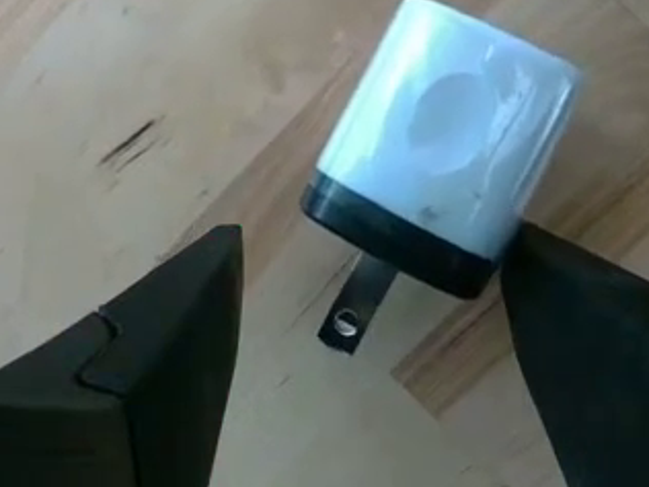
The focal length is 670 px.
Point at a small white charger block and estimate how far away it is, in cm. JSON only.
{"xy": [444, 136], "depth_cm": 8.5}
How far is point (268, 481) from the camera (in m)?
0.124
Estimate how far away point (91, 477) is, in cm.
5.2
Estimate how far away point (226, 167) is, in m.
0.120
